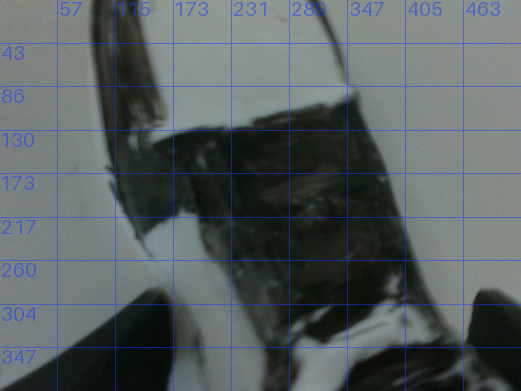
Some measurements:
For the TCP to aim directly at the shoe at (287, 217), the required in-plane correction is 0.3 inches left and 1.6 inches up.
